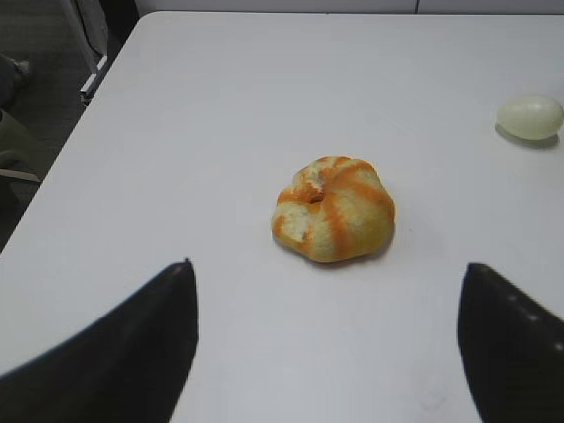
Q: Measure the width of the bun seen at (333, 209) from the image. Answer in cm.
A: 10.3 centimeters.
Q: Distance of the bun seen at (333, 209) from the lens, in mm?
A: 401 millimeters.
